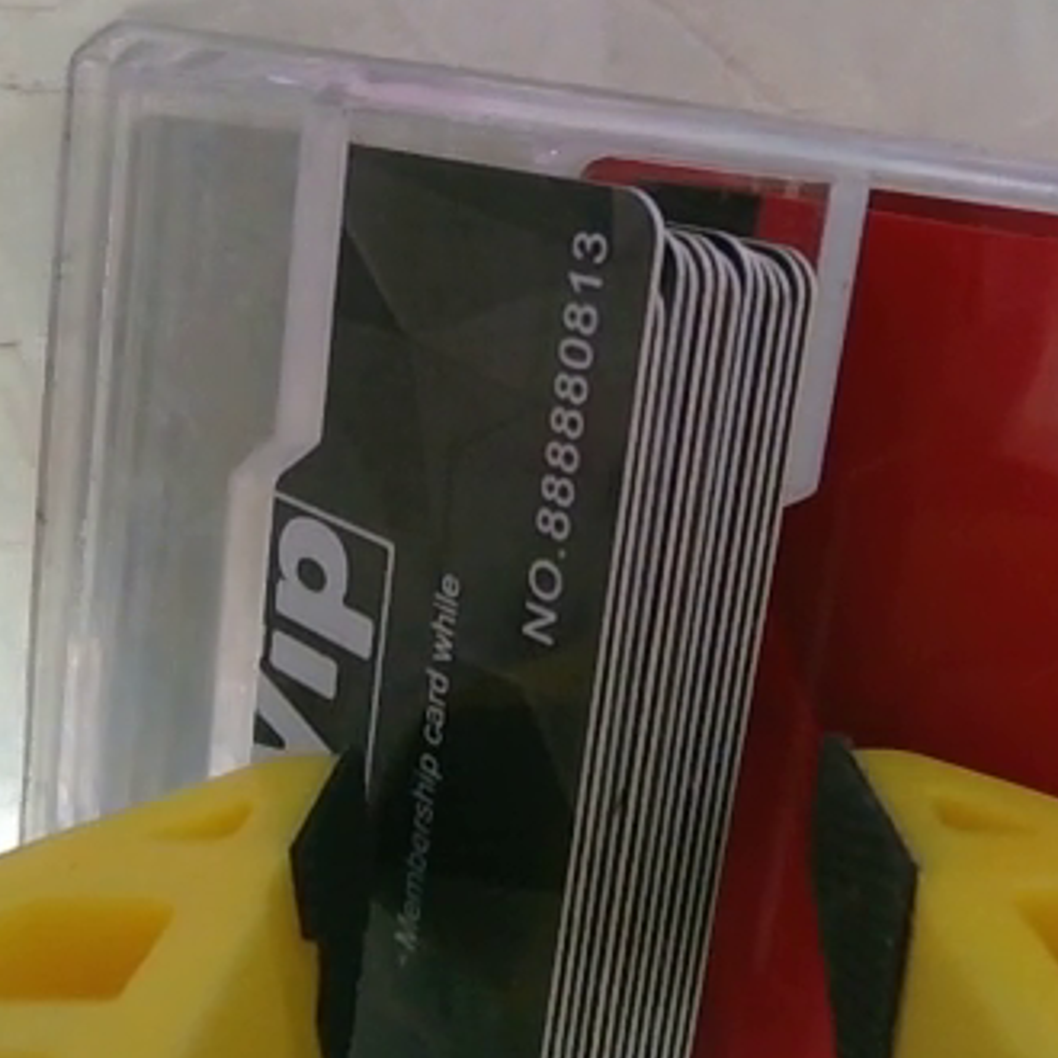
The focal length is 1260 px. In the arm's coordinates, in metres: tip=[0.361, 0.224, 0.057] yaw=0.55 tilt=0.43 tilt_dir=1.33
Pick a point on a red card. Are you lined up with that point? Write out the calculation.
Red card: at (1037, 501)
Spot straight below the gripper: (591, 819)
Gap right in the picture ≈ 0.030 m
Gap up in the picture ≈ 0.024 m
Picture right, in the arm's axes = (cos(yaw), sin(yaw)) = (cos(0.55), sin(0.55)) = (0.853, 0.523)
Picture up, in the arm's axes = (-sin(yaw), cos(yaw)) = (-0.523, 0.853)
Move = gap right · picture right + gap up · picture up = 0.030 · (0.853, 0.523) + 0.024 · (-0.523, 0.853) = (0.013, 0.036) m
New position = tip + move = (0.361, 0.224) + (0.013, 0.036) = (0.374, 0.260) m
Length of the move = √(0.013² + 0.036²) = 0.038 m
Lined up (within 0.02 m)? 0.038 ≥ 0.02, so no
